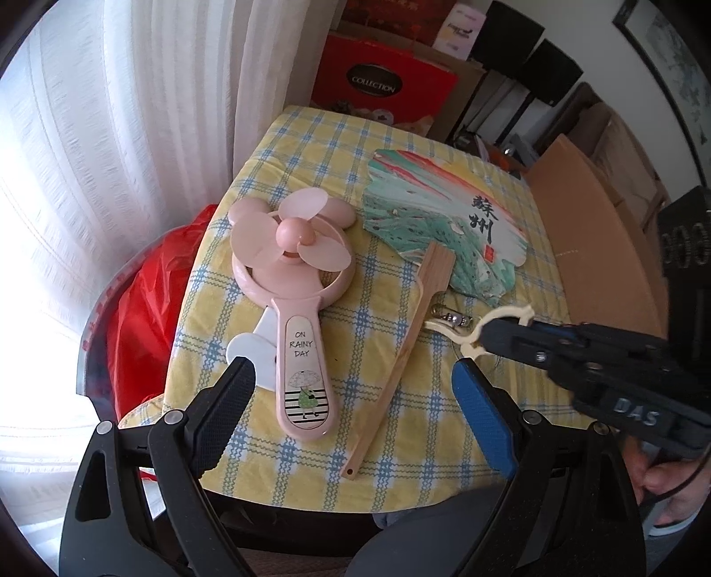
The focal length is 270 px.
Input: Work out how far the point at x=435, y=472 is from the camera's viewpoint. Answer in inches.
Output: That's 5.6 inches.
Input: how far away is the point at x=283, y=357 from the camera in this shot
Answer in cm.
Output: The camera is 14.2 centimeters from the point at x=283, y=357.
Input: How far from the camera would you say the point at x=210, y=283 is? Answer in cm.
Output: Its depth is about 16.8 centimeters.
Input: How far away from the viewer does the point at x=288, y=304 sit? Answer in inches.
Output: Estimated at 6.2 inches.
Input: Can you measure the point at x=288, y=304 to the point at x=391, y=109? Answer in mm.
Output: About 553 millimeters.
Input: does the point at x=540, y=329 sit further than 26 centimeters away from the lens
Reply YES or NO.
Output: NO
